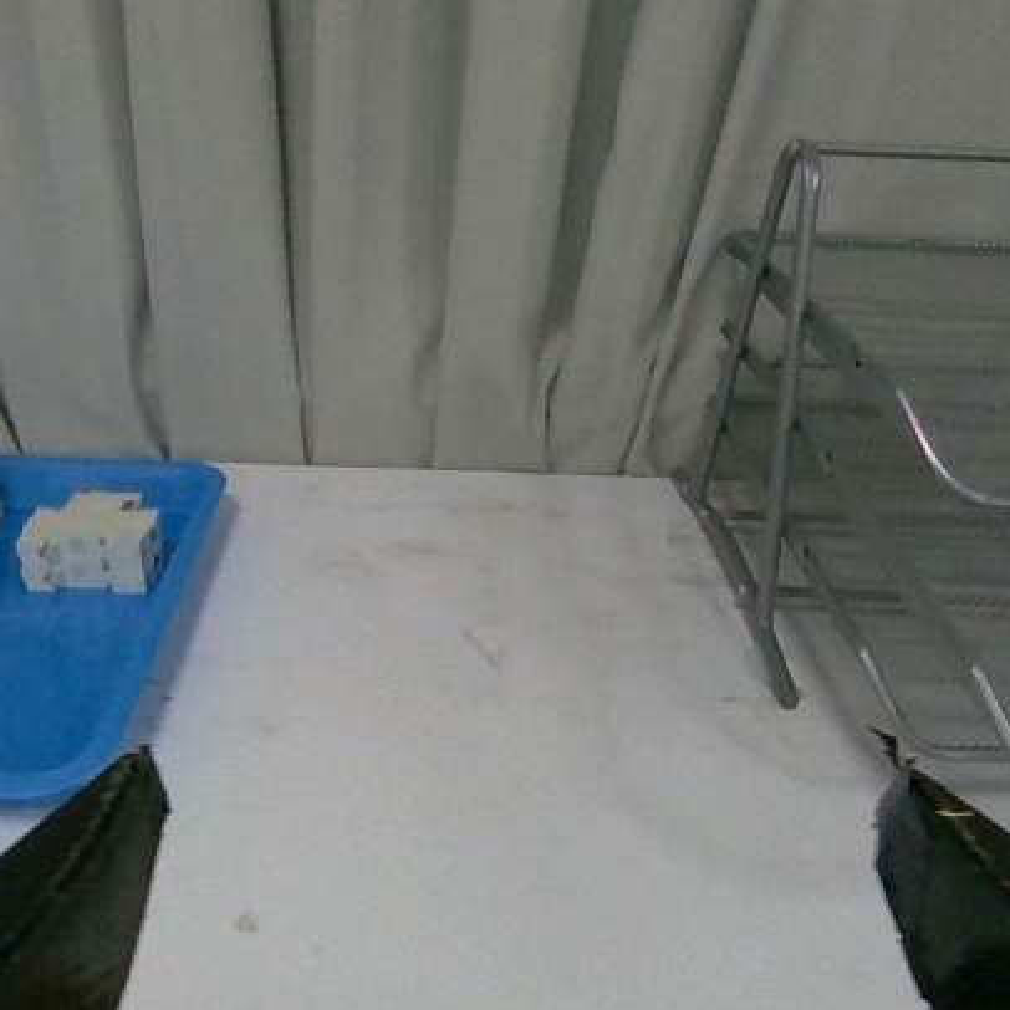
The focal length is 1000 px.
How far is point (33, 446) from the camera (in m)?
0.759
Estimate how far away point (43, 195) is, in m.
0.649
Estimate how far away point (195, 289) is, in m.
0.679
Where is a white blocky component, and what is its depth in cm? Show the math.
Location: (100, 538)
Opposite edges: (18, 543), (160, 543)
Size in the image = 160 - 18 = 142 px
Real size ≈ 8.3 cm
Distance = focal length · real size / size in the image = 1000 · 8.3 / 142 = 58.5 cm
